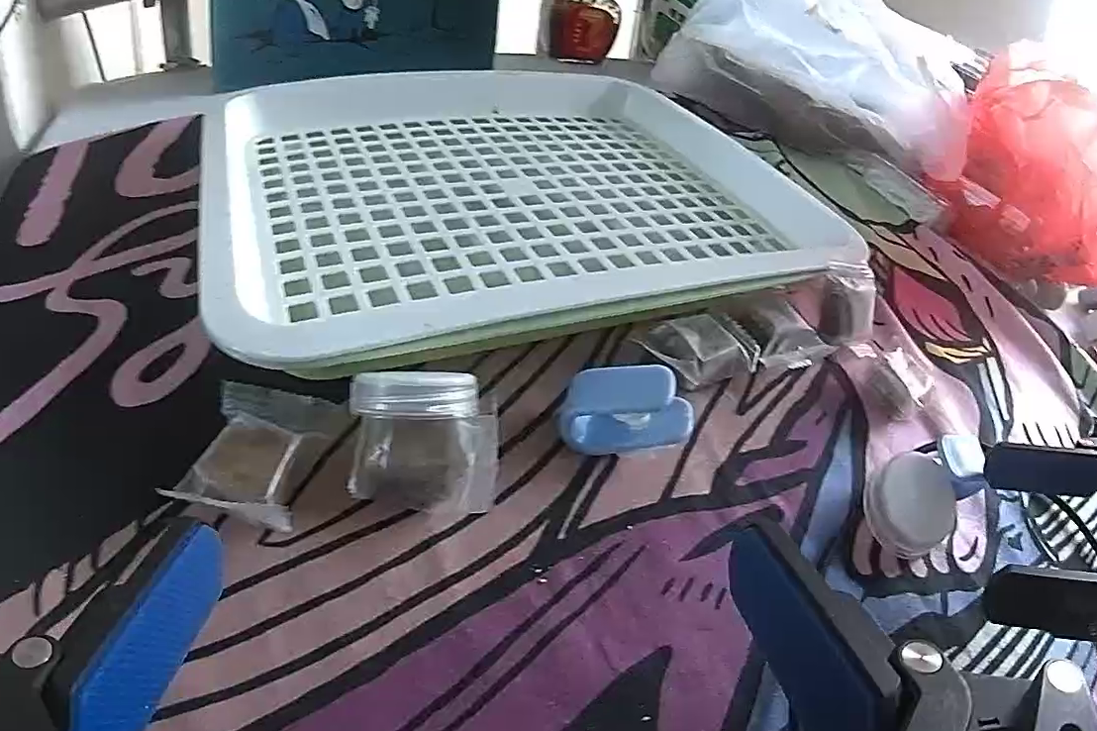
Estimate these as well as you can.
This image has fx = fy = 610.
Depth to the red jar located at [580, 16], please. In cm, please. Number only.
56.1

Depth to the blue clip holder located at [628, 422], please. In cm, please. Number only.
18.9

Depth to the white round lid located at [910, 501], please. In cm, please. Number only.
17.4

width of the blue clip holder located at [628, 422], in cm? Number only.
2.8

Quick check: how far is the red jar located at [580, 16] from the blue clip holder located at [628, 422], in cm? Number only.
52.7

